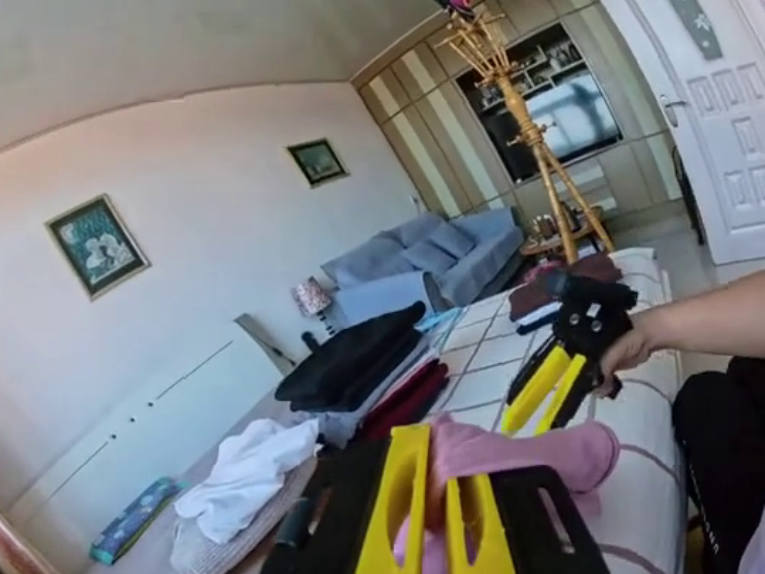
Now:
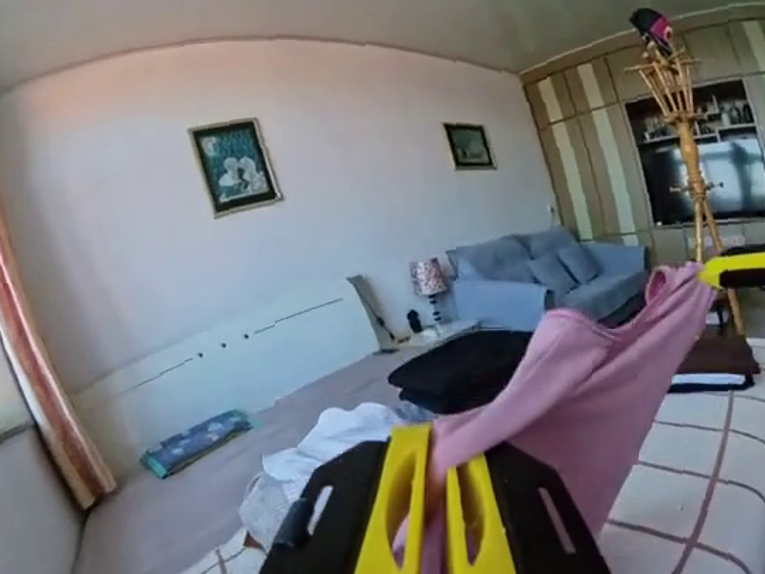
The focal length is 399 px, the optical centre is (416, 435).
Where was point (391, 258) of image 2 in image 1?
[271, 289]
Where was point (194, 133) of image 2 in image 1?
[51, 226]
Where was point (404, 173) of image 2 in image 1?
[261, 204]
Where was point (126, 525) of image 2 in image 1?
out of view
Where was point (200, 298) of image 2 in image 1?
[98, 381]
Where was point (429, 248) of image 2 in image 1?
[305, 269]
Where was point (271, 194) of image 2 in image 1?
[138, 263]
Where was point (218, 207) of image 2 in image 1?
[92, 289]
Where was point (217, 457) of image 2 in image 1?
[157, 526]
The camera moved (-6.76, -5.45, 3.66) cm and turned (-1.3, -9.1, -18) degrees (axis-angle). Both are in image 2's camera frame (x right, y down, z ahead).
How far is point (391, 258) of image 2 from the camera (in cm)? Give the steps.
Match in image 1: (271, 289)
Lens distortion: too large to triangulate
Depth ~ 272.1 cm
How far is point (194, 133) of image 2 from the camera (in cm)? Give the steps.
Match in image 1: (51, 226)
Lens distortion: too large to triangulate
Depth ~ 179.5 cm
